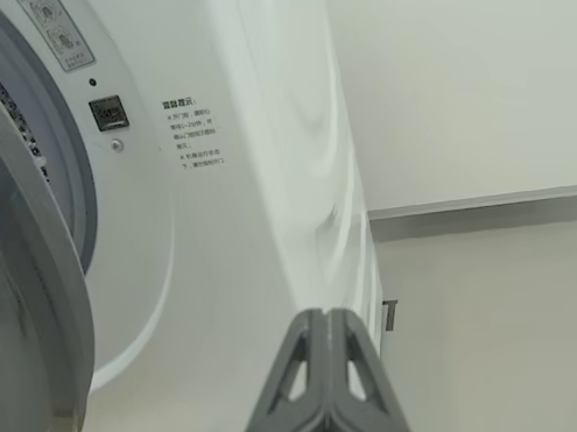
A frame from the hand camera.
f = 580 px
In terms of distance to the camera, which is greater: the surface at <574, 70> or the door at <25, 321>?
The surface at <574, 70>
